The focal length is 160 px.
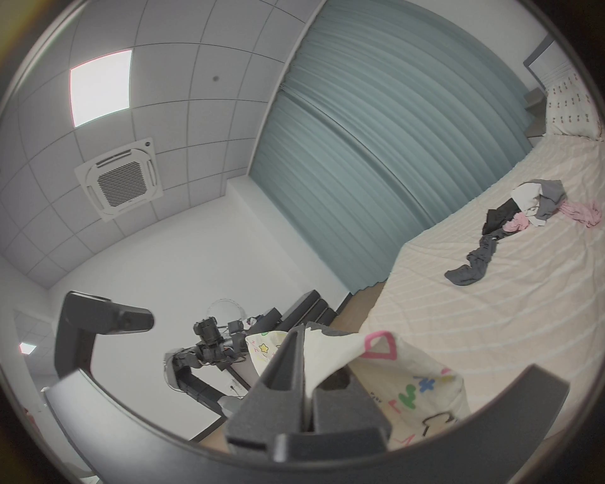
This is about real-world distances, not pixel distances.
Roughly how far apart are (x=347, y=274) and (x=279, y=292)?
43.50 inches

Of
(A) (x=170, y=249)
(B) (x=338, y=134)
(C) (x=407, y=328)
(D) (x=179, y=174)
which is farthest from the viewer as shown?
(A) (x=170, y=249)

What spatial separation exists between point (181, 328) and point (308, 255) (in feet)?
7.027

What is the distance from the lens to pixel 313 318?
2155mm

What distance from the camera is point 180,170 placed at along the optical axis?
1820 mm

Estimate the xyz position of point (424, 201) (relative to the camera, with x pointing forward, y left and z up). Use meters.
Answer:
(1.364, -1.219, 0.409)

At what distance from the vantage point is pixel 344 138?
159.1cm

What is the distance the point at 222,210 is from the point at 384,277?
289.3 centimetres

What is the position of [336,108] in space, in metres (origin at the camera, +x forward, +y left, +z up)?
(1.466, -0.377, 1.473)

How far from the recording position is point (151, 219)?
2008 mm

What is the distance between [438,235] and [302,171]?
5.909ft

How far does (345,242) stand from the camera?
224.1 centimetres

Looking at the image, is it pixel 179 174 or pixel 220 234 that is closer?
pixel 179 174

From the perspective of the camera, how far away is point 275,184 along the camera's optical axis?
261.1 cm

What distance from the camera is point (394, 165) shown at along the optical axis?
4.606 feet

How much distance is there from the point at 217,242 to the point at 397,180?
2625 millimetres

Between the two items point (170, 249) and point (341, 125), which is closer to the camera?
point (341, 125)

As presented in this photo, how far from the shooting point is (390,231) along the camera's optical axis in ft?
5.734

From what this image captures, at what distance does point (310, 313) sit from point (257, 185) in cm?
239.6

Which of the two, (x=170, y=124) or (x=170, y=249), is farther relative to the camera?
(x=170, y=249)

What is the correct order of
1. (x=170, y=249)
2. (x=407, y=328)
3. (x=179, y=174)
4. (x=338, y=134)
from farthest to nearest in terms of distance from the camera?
(x=170, y=249) > (x=179, y=174) > (x=338, y=134) > (x=407, y=328)

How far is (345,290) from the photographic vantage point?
2.587m

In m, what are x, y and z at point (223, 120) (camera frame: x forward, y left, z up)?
(1.675, 1.013, 1.582)
